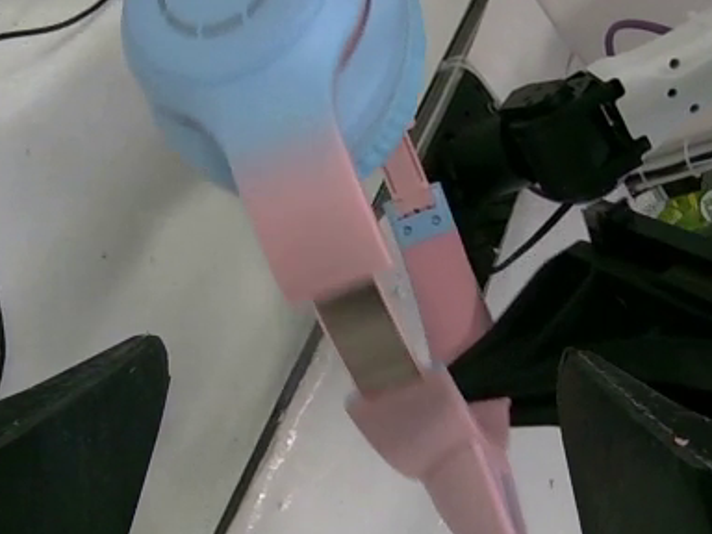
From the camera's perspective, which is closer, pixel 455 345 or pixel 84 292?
pixel 455 345

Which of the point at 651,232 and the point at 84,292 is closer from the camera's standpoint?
the point at 651,232

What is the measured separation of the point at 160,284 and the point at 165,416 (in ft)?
0.227

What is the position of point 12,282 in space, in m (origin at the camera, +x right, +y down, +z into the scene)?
(-0.157, 0.007, 0.338)

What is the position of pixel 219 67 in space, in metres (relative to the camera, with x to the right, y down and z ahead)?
(-0.032, -0.047, 0.176)

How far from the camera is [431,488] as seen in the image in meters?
0.206

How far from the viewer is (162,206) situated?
0.403 metres

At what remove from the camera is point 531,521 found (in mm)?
582

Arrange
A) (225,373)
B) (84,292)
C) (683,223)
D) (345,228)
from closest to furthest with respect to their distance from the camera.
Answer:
(345,228)
(84,292)
(225,373)
(683,223)

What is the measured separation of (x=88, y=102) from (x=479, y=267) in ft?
1.111

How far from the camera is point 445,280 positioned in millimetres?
302

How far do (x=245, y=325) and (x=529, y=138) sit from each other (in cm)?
24.0

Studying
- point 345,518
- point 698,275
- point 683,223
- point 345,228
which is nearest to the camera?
point 345,228

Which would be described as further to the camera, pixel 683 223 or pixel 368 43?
pixel 683 223

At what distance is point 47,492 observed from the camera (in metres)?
0.102

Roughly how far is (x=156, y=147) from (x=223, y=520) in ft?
0.675

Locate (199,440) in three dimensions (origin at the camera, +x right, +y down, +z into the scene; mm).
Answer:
(-83, 92, 388)

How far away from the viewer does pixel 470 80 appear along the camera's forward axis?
64.3 centimetres

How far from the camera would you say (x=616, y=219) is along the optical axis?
276mm

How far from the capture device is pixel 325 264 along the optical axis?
6.89 inches

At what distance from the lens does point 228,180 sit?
0.628 feet

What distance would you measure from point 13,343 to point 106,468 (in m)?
0.237

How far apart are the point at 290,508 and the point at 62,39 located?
11.10 inches
